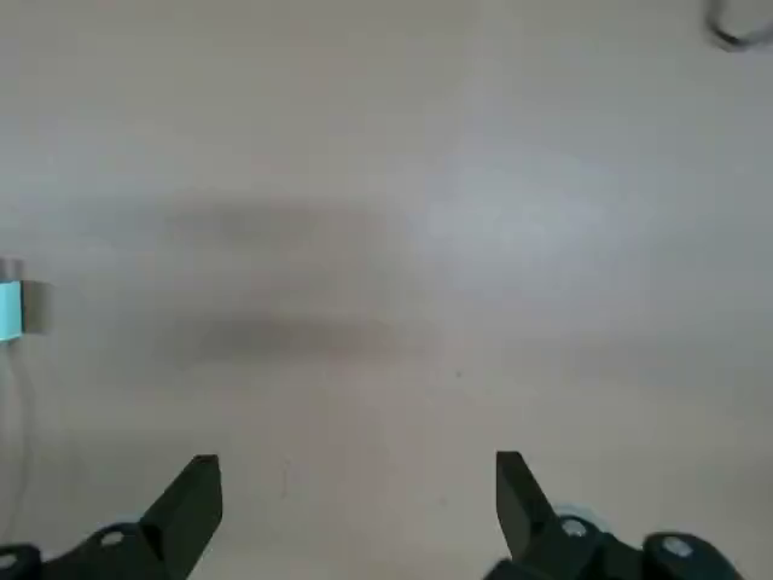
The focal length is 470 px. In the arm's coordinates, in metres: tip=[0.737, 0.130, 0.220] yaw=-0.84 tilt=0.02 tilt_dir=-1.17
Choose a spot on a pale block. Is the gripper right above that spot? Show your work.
Pale block: pixel (11, 309)
Going straight down, the gripper lands at: (373, 329)
Gap right in the picture ≈ -0.265 m
Gap up in the picture ≈ 0.020 m
Picture right, in the arm's axes = (cos(yaw), sin(yaw)) = (cos(-0.84), sin(-0.84)) = (0.667, -0.745)
Picture up, in the arm's axes = (-sin(yaw), cos(yaw)) = (0.745, 0.667)
Move = gap right * picture right + gap up * picture up = -0.265 * (0.667, -0.745) + 0.020 * (0.745, 0.667) = (-0.162, 0.211) m
New position = tip + move = (0.737, 0.130) + (-0.162, 0.211) = (0.575, 0.341) m
Length of the move = sqrt((-0.162)^2 + 0.211^2) = 0.266 m
Lined up (within 0.02 m)? 0.266 >= 0.02, so no
